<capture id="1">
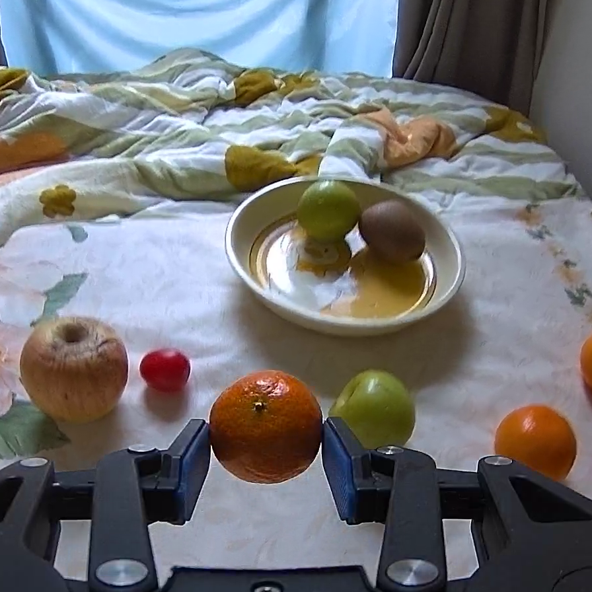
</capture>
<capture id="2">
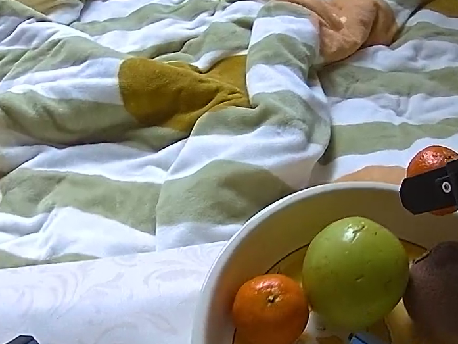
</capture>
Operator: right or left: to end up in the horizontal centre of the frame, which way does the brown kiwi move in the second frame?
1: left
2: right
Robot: 1: left
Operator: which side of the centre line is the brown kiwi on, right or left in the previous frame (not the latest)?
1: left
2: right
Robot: 2: right
